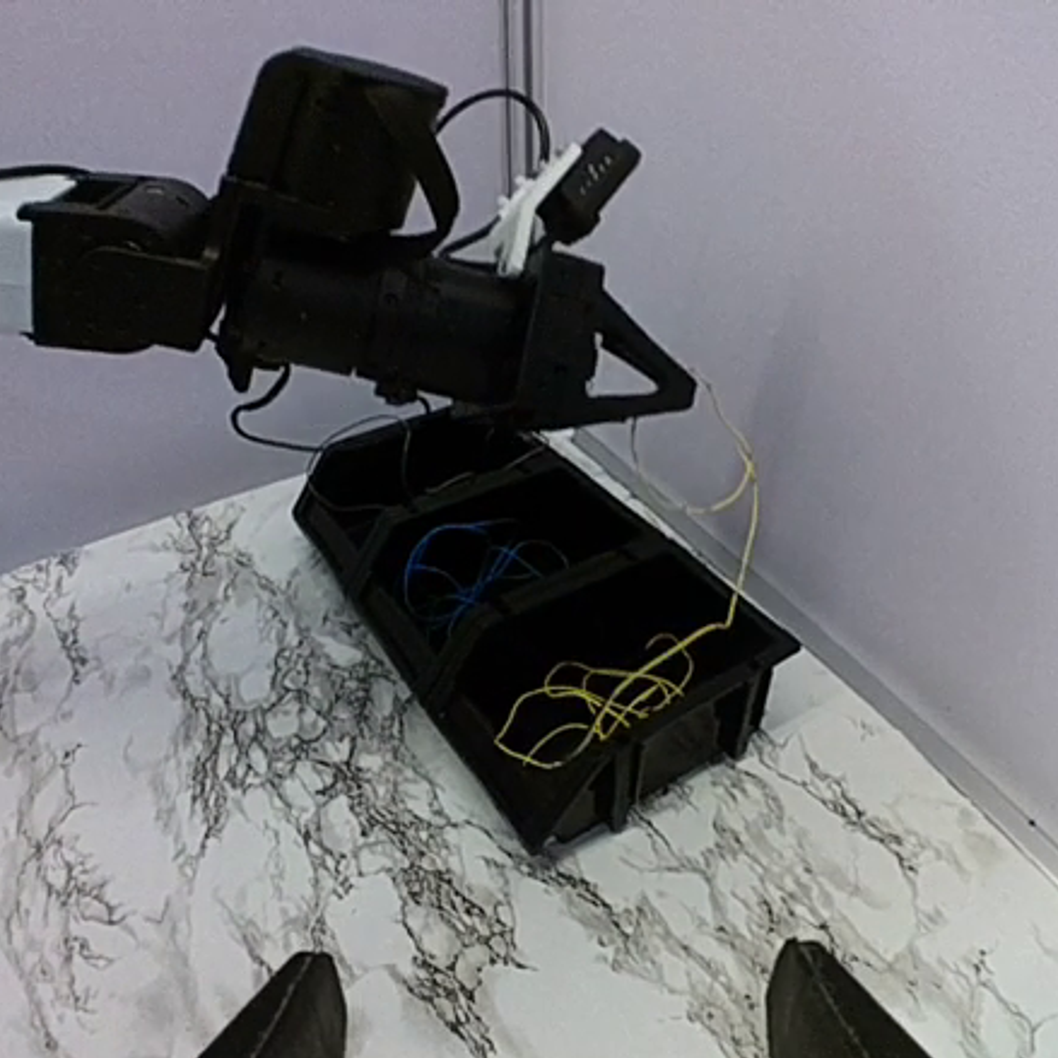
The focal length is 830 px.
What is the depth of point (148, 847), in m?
0.429
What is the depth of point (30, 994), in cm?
34.5
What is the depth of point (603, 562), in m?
0.509
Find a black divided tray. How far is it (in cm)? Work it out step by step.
Pixel: (615, 584)
Opposite edges: (414, 690), (642, 520)
Size in pixels = sqrt((642 - 414)^2 + (690 - 520)^2) = 284 px
Actual size: about 18.4 cm
Distance from the camera = focal length * actual size / size in pixels = 830 * 18.4 / 284 = 53.8 cm
